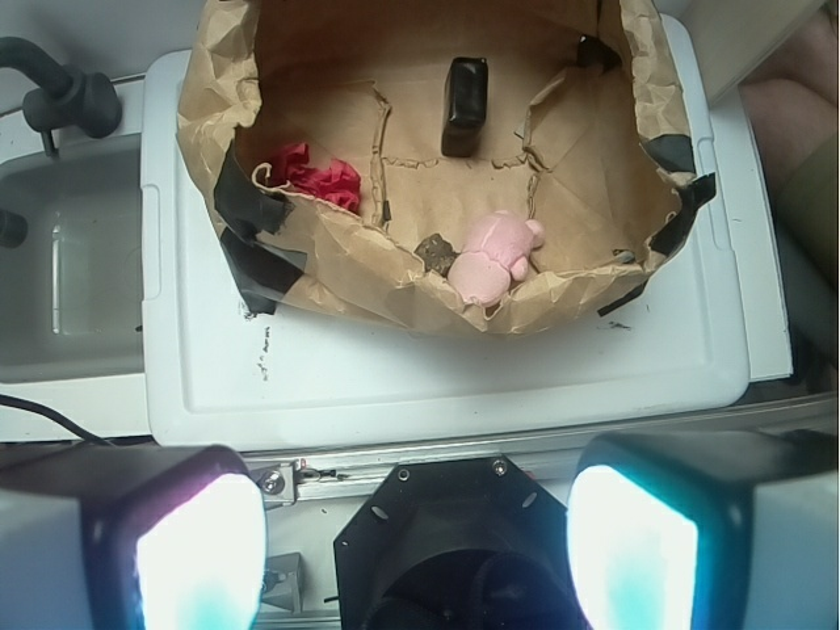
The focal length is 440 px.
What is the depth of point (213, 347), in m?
0.289
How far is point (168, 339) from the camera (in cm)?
28.9
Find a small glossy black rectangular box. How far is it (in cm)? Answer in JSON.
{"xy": [463, 105], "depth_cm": 26.0}
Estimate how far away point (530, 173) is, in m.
0.296
